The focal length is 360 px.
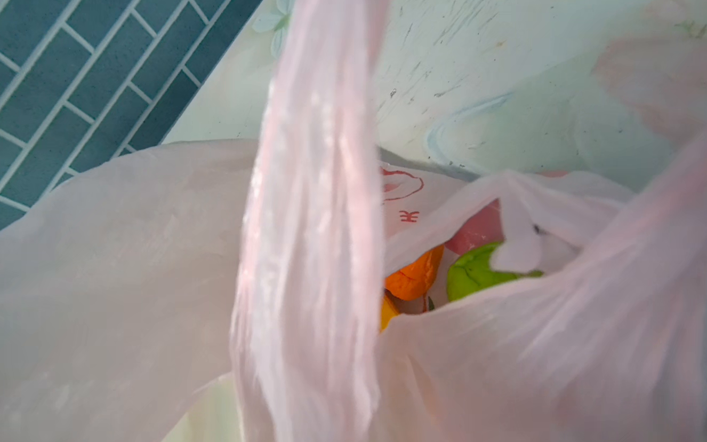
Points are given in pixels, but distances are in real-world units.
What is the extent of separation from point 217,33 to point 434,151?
0.350 meters

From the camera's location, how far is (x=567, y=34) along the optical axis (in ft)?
1.039

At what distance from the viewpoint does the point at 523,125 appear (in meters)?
0.298

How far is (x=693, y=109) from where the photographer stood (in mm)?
264

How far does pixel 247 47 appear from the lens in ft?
1.474

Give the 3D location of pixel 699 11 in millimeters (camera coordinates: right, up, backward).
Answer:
(239, 136, -289)

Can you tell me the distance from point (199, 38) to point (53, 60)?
6.56 inches

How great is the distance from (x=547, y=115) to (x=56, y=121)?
497mm

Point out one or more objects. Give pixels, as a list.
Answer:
- orange fruit [414,271]
- green fruit [473,274]

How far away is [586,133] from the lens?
0.280 metres

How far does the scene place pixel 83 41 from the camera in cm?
37.7

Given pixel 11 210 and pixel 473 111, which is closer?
pixel 473 111

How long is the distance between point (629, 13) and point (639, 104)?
7.7 cm

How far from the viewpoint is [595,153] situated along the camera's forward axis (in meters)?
0.272

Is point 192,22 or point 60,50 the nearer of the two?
point 60,50

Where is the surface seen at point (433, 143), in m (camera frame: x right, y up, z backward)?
(0.066, 0.059, -0.318)

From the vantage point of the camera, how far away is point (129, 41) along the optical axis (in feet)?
1.338

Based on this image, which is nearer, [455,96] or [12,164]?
[455,96]
